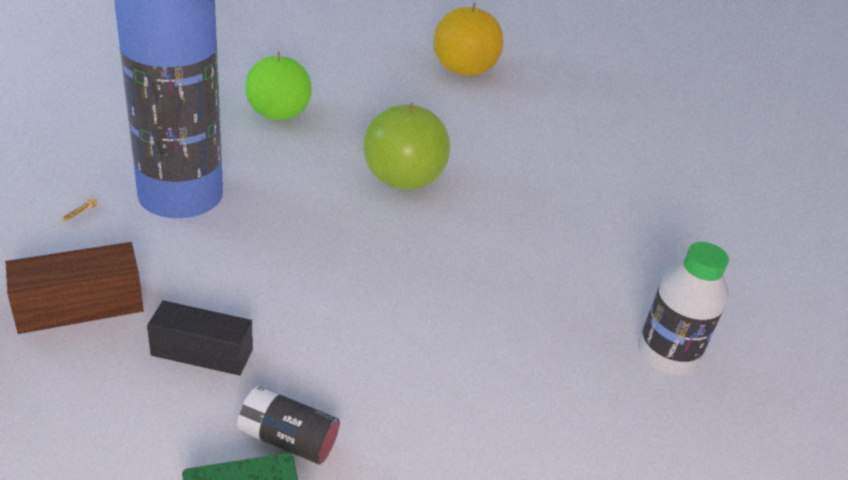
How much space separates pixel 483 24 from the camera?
987 millimetres

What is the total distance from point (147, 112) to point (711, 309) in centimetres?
46.7

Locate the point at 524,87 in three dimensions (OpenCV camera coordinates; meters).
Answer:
(0.118, -0.179, 1.030)

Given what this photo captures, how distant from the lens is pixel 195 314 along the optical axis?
2.105 ft

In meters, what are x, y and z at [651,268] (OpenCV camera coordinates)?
(0.206, 0.026, 0.796)

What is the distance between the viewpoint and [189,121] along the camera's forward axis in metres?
0.719

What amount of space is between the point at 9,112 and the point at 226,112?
211 millimetres

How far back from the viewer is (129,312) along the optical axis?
0.680 metres

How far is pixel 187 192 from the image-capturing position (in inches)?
29.98

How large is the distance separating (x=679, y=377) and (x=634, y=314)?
72mm

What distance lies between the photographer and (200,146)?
29.16 inches

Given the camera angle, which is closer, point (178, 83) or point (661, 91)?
point (178, 83)

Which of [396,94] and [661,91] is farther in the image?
[661,91]

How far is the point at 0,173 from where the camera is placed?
0.797m

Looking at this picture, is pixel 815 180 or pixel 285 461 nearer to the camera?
pixel 285 461

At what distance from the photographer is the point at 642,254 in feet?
2.658

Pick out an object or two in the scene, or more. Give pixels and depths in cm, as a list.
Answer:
- battery [288,424]: 57.9 cm
- bottle [685,310]: 65.5 cm

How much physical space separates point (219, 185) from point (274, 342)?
7.30 inches
